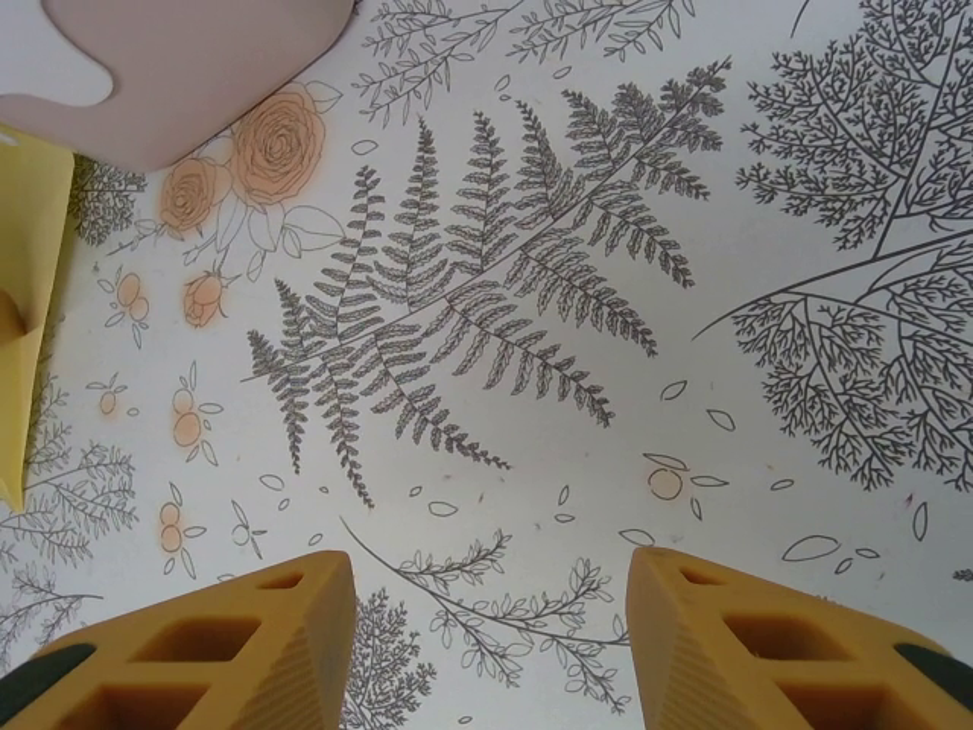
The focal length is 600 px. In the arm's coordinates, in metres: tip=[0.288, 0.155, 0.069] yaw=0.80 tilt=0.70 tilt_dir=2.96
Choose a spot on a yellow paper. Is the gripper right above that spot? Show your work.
Yellow paper: pixel (35, 168)
Going straight down, the gripper lands at: (591, 527)
Error right in the image ~ -0.223 m
Error up in the image ~ 0.129 m
Image right, in the arm's axes = (cos(yaw), sin(yaw)) = (cos(0.80), sin(0.80)) = (0.697, 0.717)
Image up, in the arm's axes = (-sin(yaw), cos(yaw)) = (-0.717, 0.697)
Move = error right * image right + error up * image up = -0.223 * (0.697, 0.717) + 0.129 * (-0.717, 0.697) = (-0.248, -0.070) m
New position = tip + move = (0.288, 0.155) + (-0.248, -0.070) = (0.040, 0.085) m
Length of the move = sqrt((-0.248)**2 + (-0.070)**2) = 0.258 m
Lined up (within 0.02 m)? 0.258 >= 0.02, so no
